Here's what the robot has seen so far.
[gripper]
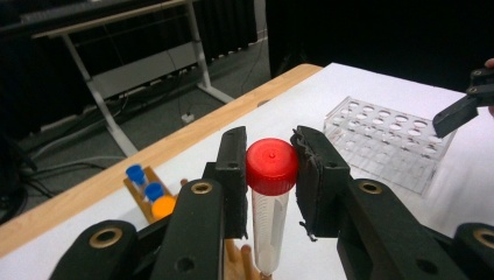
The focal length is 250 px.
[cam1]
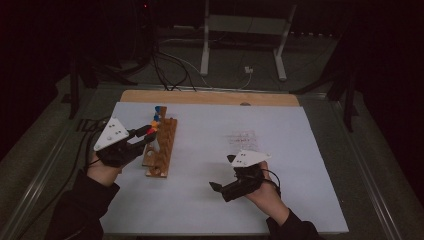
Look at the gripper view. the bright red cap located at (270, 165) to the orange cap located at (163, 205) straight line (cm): 15.5
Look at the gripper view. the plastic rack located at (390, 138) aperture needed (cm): 9.8
